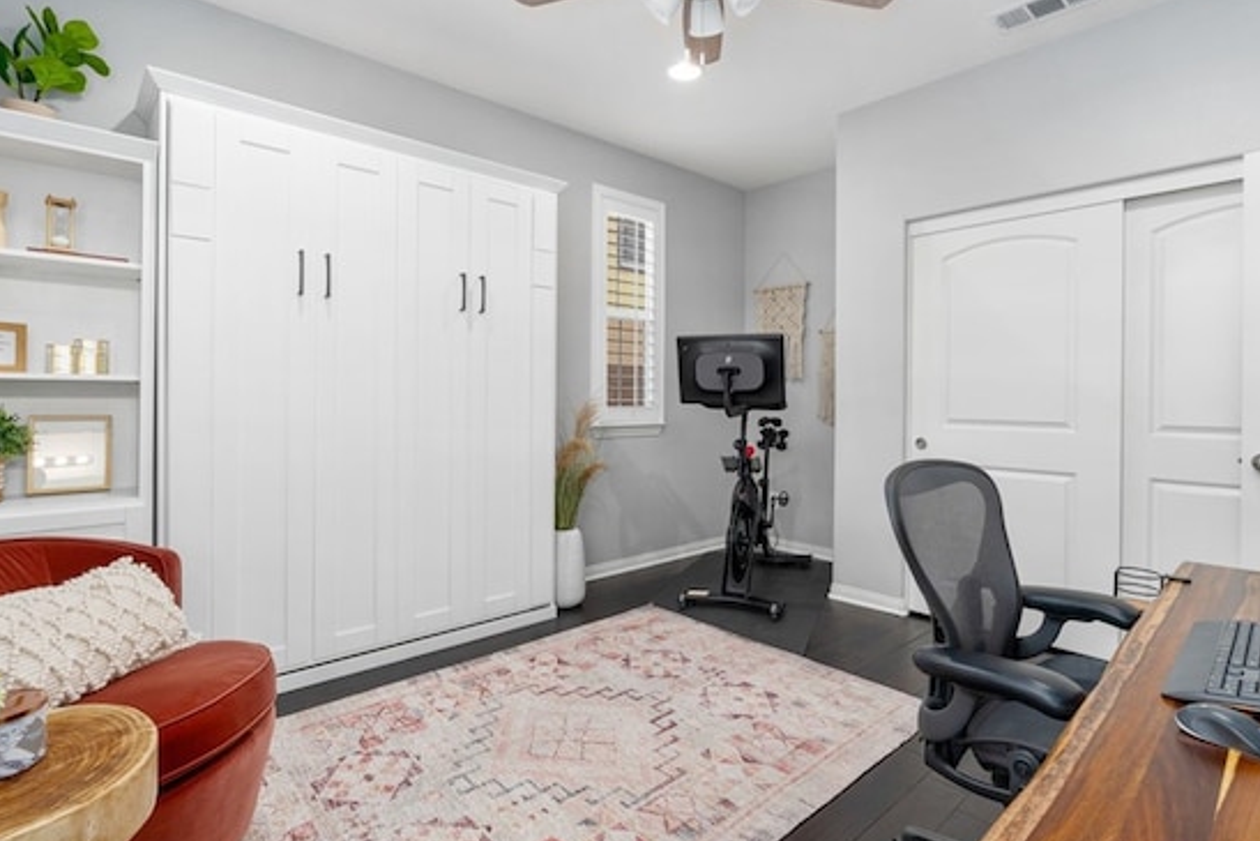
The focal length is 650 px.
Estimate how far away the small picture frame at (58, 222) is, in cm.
243.2
